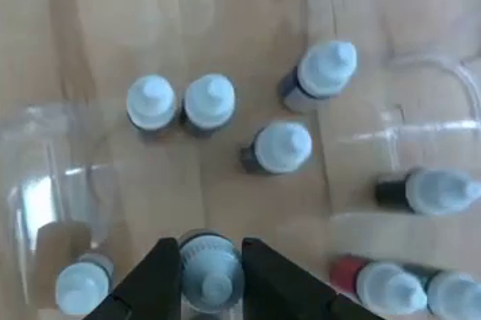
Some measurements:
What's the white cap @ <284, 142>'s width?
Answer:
approx. 2.0 cm
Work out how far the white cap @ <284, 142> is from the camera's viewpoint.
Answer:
approx. 15.2 cm
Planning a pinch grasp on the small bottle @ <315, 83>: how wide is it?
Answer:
approx. 1.8 cm
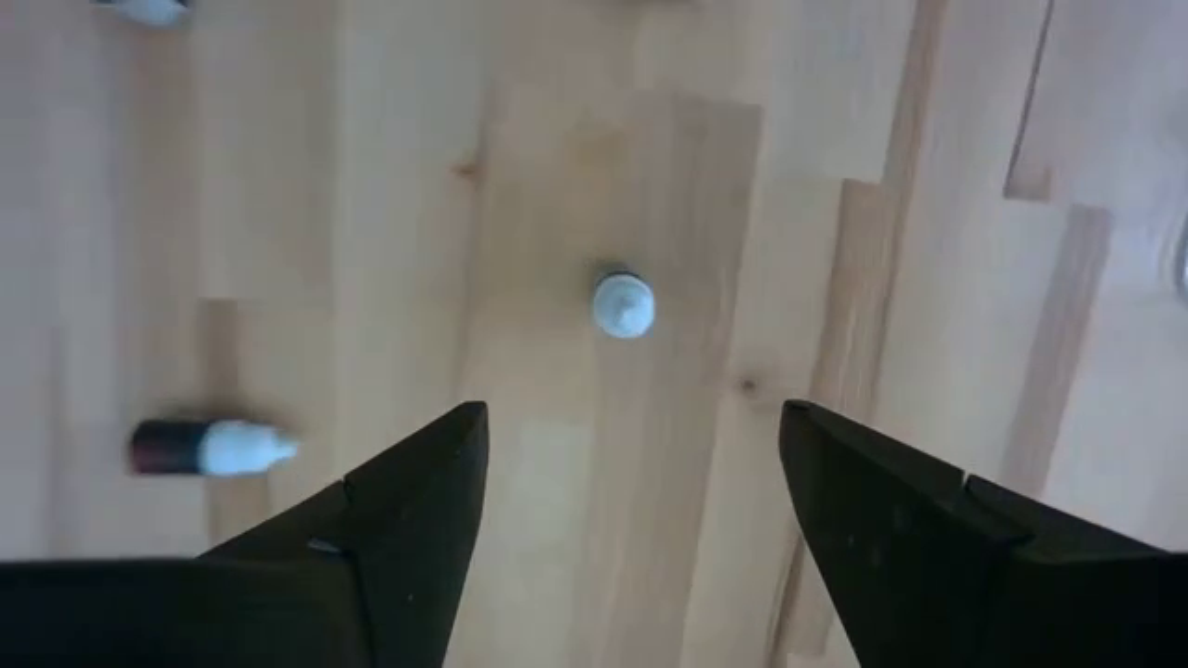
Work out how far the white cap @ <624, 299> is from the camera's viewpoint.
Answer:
approx. 16.4 cm
